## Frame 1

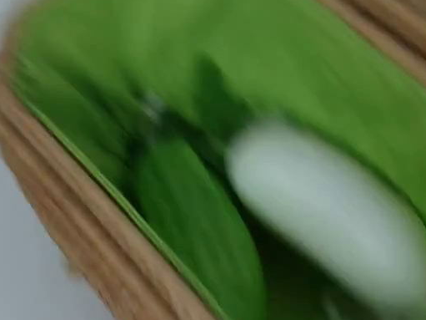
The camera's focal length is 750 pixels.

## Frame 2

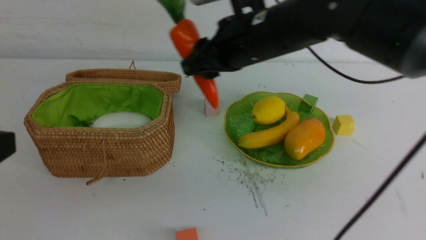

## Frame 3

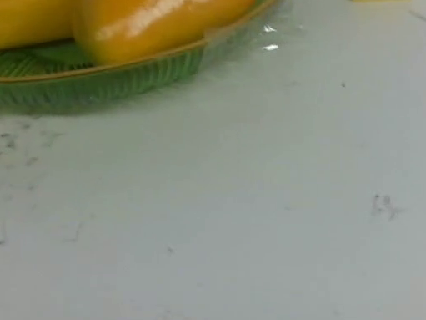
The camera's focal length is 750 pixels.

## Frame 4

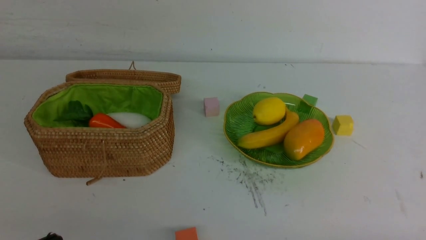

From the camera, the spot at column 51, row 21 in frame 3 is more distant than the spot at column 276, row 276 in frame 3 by 12.5cm.
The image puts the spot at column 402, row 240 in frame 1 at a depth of 37.1cm.
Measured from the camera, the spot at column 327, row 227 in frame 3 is 30.3cm away.
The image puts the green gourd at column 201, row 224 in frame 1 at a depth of 38.6cm.
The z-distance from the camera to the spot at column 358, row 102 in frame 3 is 36.7cm.
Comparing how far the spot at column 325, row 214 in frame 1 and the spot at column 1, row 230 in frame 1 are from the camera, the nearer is the spot at column 325, row 214 in frame 1.
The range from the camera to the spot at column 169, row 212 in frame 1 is 39.6cm.
